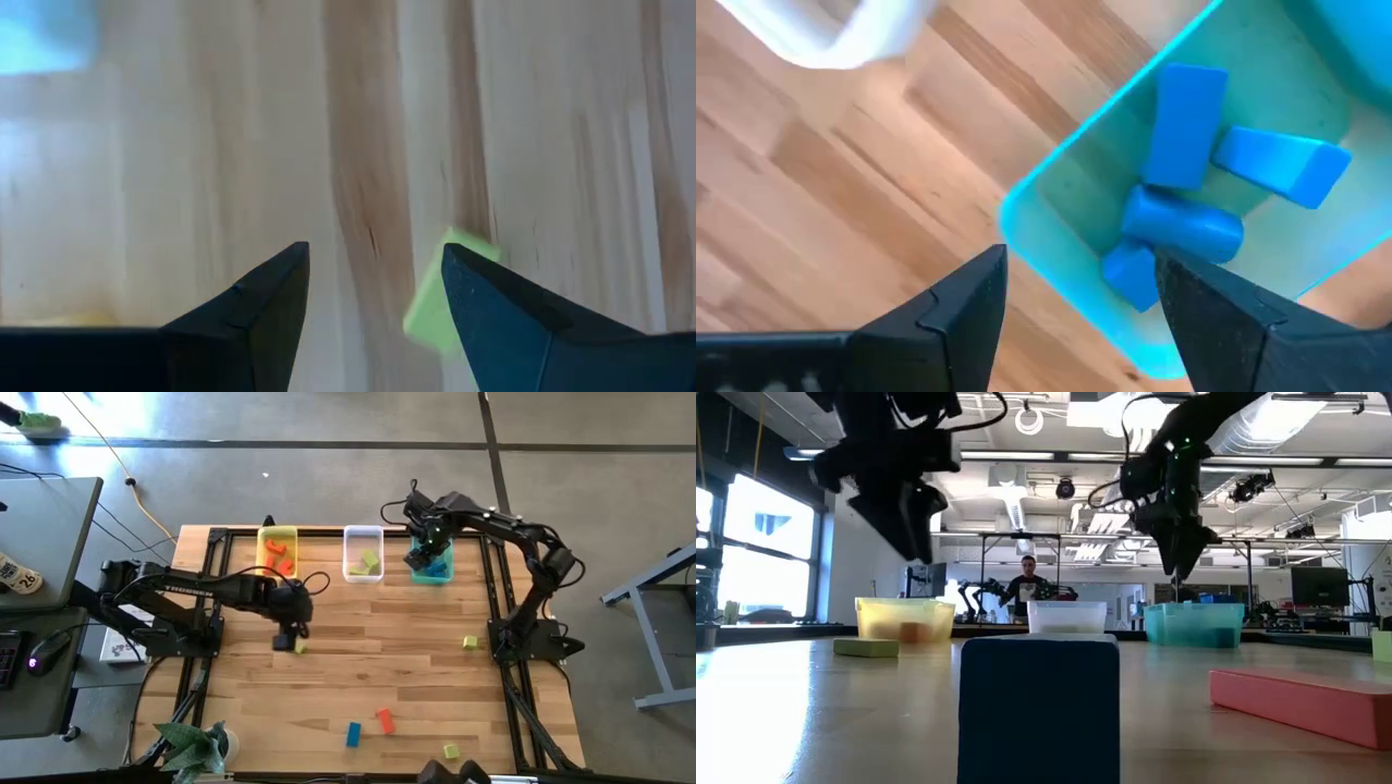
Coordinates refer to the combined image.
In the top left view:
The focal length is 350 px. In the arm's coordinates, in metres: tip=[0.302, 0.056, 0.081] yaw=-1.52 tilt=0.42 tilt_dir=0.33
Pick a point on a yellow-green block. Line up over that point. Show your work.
Yellow-green block: at (436, 310)
Where the gripper would land: (389, 241)
Error right in the image ≈ 0.027 m
Error up in the image ≈ -0.039 m
Image right, in the arm's axes = (cos(yaw), sin(yaw)) = (cos(-1.52), sin(-1.52)) = (0.051, -0.999)
Image up, in the arm's axes = (-sin(yaw), cos(yaw)) = (0.999, 0.051)
Move = error right × image right + error up × image up = 0.027 × (0.051, -0.999) + (-0.039) × (0.999, 0.051) = (-0.038, -0.029) m
Target = tip + move = (0.302, 0.056) + (-0.038, -0.029) = (0.264, 0.027) m
Distance to move = √((-0.038)² + (-0.029)²) = 0.048 m
Lined up to begin with (within 0.02 m)? 0.048 ≥ 0.02, so no
